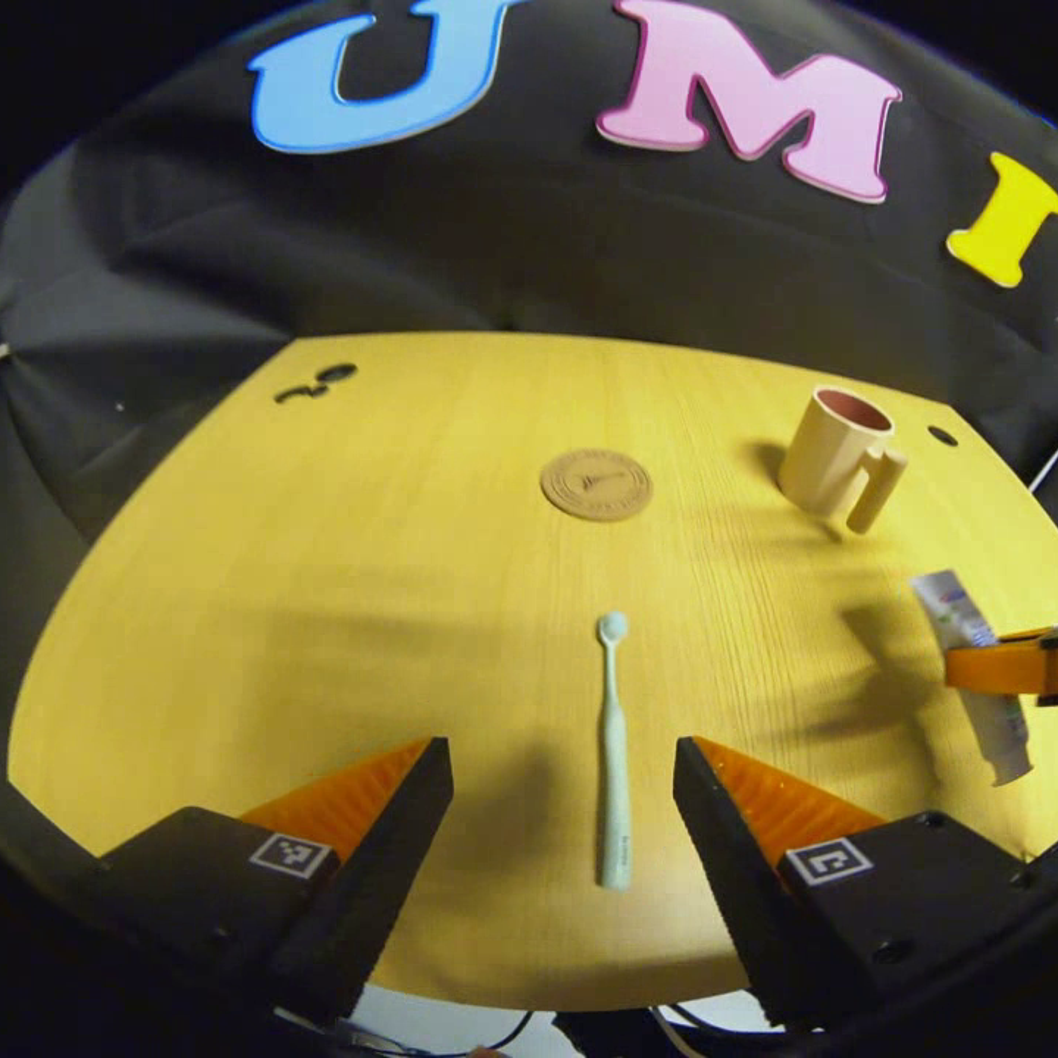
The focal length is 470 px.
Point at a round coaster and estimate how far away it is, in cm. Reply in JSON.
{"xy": [594, 482], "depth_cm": 36.9}
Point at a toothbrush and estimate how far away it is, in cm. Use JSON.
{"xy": [613, 869], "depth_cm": 16.8}
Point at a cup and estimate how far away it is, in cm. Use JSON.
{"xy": [842, 450], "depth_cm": 31.4}
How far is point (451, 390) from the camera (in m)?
0.468
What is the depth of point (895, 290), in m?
0.428
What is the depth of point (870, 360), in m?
0.533
